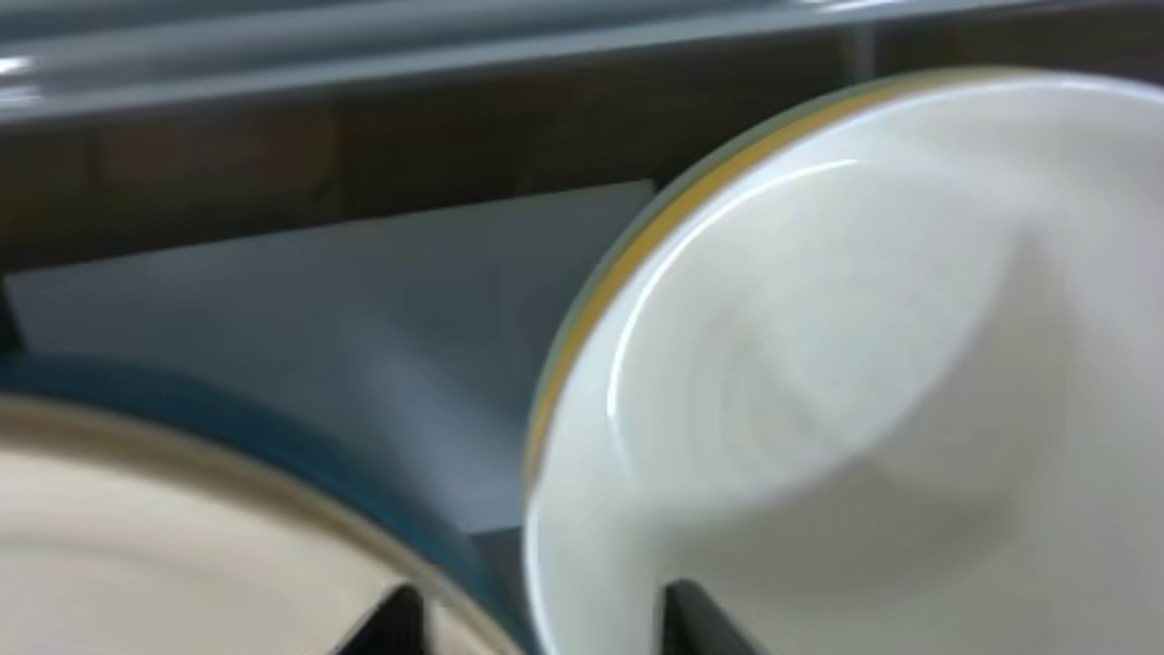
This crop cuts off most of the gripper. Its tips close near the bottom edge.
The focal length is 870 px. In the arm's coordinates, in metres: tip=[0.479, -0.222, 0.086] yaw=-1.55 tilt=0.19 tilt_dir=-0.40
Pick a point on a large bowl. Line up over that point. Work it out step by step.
Large bowl: pixel (17, 613)
Going straight down, the gripper lands at: (532, 486)
Offset right in the image ≈ -0.093 m
Offset up in the image ≈ -0.037 m
Image right, in the arm's axes = (cos(yaw), sin(yaw)) = (cos(-1.55), sin(-1.55)) = (0.021, -1.000)
Image up, in the arm's axes = (-sin(yaw), cos(yaw)) = (1.000, 0.021)
Move = offset right · image right + offset up · image up = -0.093 · (0.021, -1.000) + (-0.037) · (1.000, 0.021) = (-0.039, 0.092) m
New position = tip + move = (0.479, -0.222) + (-0.039, 0.092) = (0.440, -0.130) m
Length of the move = √((-0.039)² + 0.092²) = 0.100 m
Lined up to begin with (within 0.02 m)? 0.100 ≥ 0.02, so no
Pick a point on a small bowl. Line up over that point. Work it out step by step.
Small bowl: pixel (952, 374)
Going straight down, the gripper lands at: (532, 486)
Offset right in the image ≈ 0.077 m
Offset up in the image ≈ 0.006 m
Image right, in the arm's axes = (cos(yaw), sin(yaw)) = (cos(-1.55), sin(-1.55)) = (0.021, -1.000)
Image up, in the arm's axes = (-sin(yaw), cos(yaw)) = (1.000, 0.021)
Move = offset right · image right + offset up · image up = 0.077 · (0.021, -1.000) + 0.006 · (1.000, 0.021) = (0.008, -0.077) m
New position = tip + move = (0.479, -0.222) + (0.008, -0.077) = (0.487, -0.299) m
Length of the move = √(0.008² + (-0.077)²) = 0.077 m
Lined up to begin with (within 0.02 m)? 0.077 ≥ 0.02, so no
